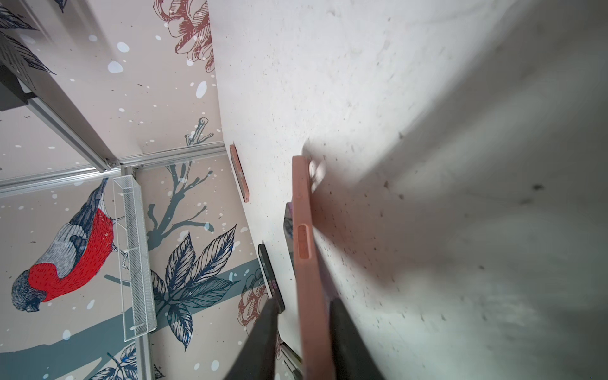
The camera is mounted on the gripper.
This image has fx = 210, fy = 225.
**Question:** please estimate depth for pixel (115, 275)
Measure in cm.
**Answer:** 67.0 cm.

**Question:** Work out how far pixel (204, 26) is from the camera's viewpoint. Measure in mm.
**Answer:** 525 mm.

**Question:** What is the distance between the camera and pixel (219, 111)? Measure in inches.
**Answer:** 30.1 in.

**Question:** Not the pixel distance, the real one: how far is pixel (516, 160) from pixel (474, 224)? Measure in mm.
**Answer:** 24 mm.

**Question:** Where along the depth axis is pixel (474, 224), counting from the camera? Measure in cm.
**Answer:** 7.6 cm.

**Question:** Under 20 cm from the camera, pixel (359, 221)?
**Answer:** Yes.

